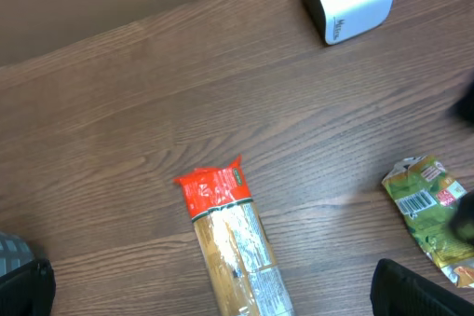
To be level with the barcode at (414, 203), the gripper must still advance 7.8 inches.
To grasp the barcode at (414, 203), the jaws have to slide right.
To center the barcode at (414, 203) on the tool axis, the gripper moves 8.6 inches to the right and 4.0 inches down.
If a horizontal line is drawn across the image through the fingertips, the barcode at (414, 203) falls above it.
